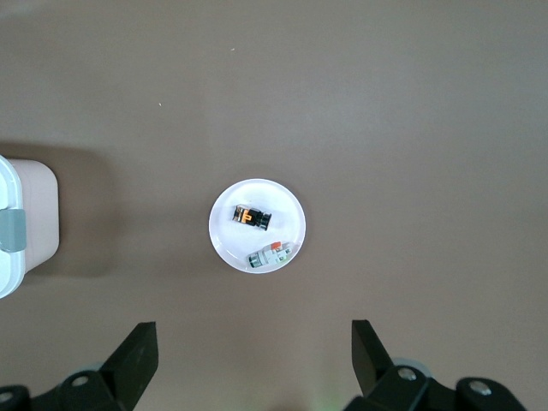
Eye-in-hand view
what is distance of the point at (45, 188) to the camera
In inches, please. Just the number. 22.9
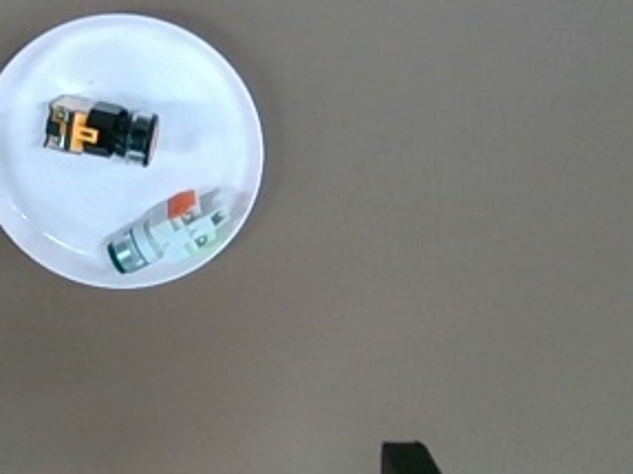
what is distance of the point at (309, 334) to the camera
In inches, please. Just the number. 24.6
